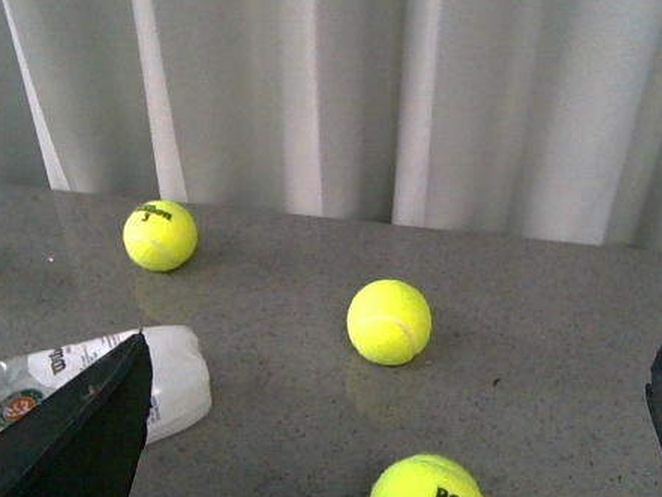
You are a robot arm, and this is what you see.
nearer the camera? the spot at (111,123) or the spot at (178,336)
the spot at (178,336)

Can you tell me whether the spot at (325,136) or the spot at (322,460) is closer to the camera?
the spot at (322,460)

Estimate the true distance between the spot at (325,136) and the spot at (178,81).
16.4 centimeters

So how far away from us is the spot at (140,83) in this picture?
65.8 centimeters

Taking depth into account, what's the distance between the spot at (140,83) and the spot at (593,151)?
49.1 centimeters

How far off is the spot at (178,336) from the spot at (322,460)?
14.7 centimeters

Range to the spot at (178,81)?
61.9 centimeters

